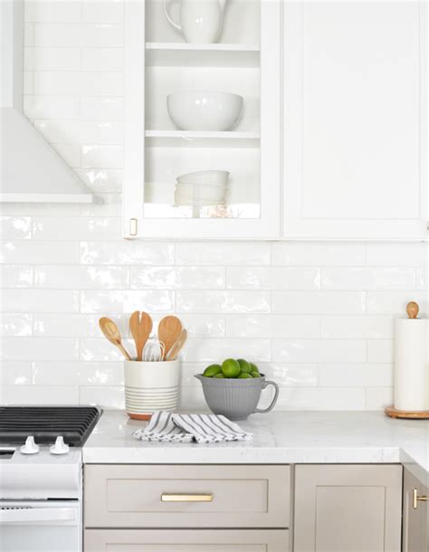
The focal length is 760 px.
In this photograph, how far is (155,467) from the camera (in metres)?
2.05

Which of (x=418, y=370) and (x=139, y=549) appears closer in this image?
(x=139, y=549)

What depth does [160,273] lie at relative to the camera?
2680mm

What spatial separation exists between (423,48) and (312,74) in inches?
14.3

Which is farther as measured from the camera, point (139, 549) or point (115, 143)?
point (115, 143)

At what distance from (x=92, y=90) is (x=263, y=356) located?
44.1 inches

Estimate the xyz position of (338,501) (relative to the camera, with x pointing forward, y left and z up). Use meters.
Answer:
(2.07, -0.34, -0.62)

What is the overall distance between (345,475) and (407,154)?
1.02 metres

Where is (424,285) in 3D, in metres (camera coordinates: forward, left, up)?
(2.70, -0.75, -0.03)

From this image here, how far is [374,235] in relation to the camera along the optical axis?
2.40 meters

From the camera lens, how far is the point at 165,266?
105 inches

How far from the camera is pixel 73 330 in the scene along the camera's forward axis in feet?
8.75

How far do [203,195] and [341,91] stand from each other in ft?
1.79

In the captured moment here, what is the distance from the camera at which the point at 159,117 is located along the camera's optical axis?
2416mm

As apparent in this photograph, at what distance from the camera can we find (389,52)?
241cm

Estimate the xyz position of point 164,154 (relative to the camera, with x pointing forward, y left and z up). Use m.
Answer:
(2.41, 0.16, 0.39)

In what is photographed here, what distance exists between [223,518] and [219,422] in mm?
294

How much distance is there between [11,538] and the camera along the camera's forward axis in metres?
1.99

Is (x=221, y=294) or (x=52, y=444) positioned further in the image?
(x=221, y=294)

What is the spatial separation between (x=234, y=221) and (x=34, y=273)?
2.52ft

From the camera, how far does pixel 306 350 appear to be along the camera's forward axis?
2684mm
